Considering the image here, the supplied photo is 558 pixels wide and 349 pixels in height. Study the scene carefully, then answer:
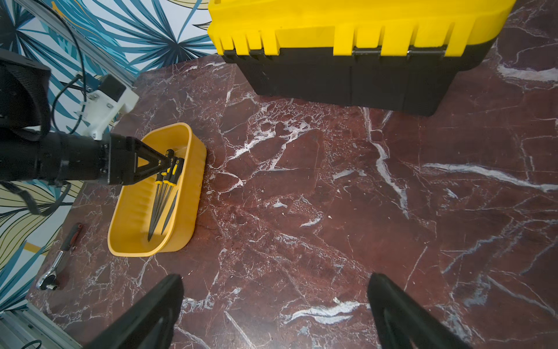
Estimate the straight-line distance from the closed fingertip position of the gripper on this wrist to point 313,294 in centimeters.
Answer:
20.9

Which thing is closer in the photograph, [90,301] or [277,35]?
[277,35]

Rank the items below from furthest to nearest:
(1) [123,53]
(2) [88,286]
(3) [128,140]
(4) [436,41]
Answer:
(1) [123,53]
(2) [88,286]
(3) [128,140]
(4) [436,41]

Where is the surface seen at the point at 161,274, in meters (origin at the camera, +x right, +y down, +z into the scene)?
(-0.214, 0.181, 0.372)

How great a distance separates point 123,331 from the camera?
6.2 centimetres

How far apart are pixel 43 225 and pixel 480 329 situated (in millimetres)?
963

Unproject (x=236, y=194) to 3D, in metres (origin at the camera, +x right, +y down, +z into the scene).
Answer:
(-0.071, 0.040, 0.373)

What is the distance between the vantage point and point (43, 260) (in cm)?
57.2

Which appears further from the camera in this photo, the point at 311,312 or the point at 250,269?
the point at 250,269

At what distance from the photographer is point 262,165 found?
37.6 cm

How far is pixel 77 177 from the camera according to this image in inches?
9.96

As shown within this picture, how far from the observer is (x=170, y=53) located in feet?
2.044

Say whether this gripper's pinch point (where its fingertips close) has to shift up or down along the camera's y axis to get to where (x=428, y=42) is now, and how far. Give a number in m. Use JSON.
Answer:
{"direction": "up", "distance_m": 0.163}

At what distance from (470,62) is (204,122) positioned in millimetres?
471

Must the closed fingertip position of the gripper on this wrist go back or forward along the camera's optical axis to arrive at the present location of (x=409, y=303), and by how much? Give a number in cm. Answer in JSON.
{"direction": "back", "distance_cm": 2.3}

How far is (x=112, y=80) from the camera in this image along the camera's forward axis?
0.282 m

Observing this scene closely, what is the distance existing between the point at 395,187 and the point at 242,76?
1.355 feet

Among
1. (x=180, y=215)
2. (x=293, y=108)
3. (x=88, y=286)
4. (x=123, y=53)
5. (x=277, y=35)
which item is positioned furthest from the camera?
(x=123, y=53)

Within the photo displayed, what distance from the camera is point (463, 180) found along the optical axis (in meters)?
0.251

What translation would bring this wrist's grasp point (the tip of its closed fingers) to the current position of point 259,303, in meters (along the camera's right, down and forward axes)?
(-0.022, 0.131, 0.194)

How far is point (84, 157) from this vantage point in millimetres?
250

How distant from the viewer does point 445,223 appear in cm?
24.2

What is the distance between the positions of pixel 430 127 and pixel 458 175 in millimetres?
74

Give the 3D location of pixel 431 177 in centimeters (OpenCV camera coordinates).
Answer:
(21.3, 0.7, 26.5)

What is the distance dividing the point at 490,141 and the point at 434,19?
18.5 cm

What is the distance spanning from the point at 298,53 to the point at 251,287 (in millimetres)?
325
